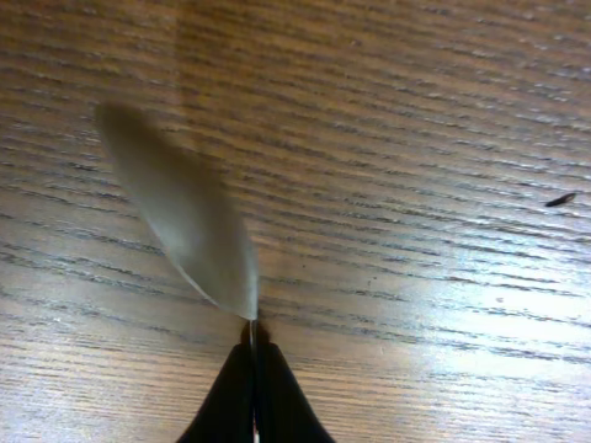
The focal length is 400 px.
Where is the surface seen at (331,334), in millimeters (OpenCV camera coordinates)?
(8, 26, 95)

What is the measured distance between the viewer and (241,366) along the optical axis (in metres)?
0.079

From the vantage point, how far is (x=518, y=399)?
0.360 ft

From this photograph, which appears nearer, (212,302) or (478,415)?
(212,302)

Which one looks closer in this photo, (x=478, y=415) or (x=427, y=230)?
(x=427, y=230)

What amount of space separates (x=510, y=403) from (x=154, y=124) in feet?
0.368

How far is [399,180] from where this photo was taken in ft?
0.253

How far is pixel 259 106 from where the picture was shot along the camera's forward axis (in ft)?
0.226

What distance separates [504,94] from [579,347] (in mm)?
68

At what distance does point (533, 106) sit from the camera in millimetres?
73

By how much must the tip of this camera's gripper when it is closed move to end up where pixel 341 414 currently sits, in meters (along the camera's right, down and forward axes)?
(0.022, 0.018, 0.014)

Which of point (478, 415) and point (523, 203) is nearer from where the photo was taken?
point (523, 203)

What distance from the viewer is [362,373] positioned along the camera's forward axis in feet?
0.334

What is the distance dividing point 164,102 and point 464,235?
64 millimetres

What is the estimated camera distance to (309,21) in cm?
6.3

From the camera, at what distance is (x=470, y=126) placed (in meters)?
0.074

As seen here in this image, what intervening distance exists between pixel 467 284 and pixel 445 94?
1.66 inches

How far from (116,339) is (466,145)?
86 millimetres

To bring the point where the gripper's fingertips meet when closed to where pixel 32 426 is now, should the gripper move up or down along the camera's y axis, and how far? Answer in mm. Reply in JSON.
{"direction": "down", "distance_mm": 24}

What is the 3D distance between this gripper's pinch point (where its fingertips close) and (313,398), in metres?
0.021

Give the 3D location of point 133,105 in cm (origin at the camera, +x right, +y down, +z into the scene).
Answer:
(-2.8, -2.0, 6.7)

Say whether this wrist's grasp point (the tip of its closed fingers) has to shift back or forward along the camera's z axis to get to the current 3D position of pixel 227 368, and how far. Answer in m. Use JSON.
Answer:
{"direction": "back", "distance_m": 0.017}

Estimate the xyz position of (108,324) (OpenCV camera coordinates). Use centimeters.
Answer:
(-4.4, 2.4, 9.0)

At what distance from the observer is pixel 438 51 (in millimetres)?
67

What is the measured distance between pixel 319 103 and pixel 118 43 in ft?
0.113
